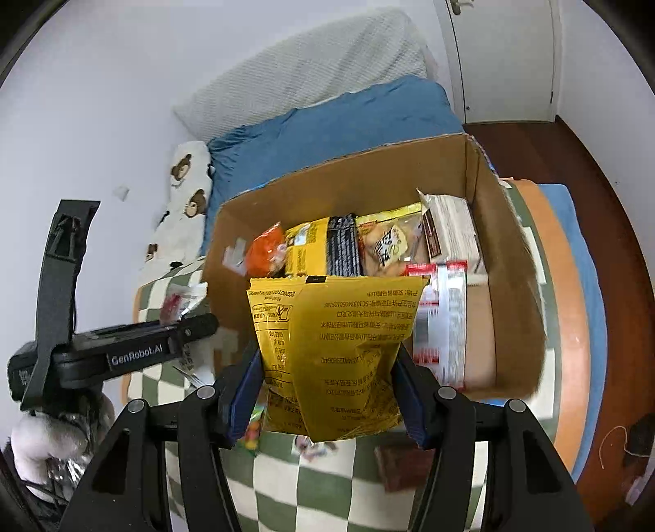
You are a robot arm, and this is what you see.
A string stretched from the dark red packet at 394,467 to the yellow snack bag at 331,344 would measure 23.8 cm.
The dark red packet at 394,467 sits 21.5 cm from the camera.
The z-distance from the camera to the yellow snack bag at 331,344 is 8.9 cm.
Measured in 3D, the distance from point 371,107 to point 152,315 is 118.3 cm.
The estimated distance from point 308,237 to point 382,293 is 24.4 cm.
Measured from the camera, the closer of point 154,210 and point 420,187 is point 420,187.
